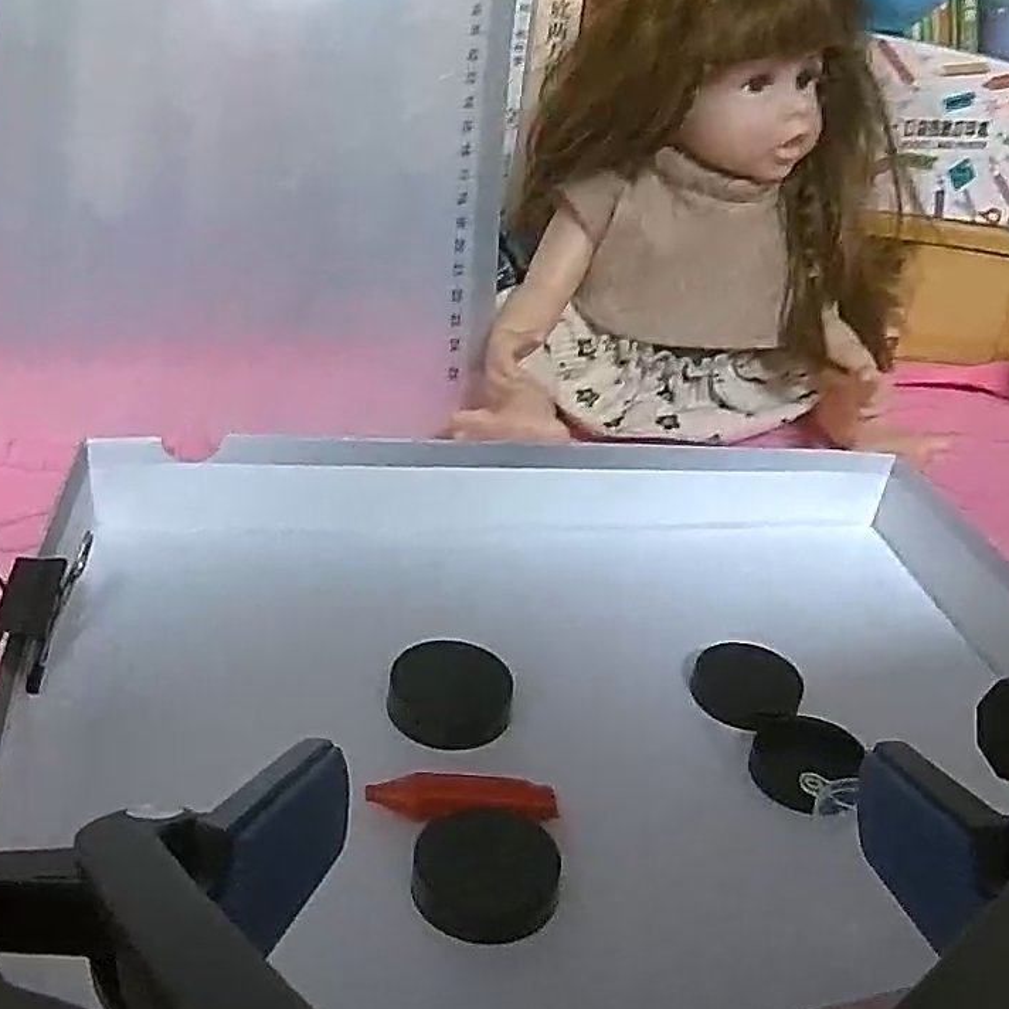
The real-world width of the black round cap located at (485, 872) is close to 0.032 m.
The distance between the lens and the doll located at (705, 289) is 0.450 m.
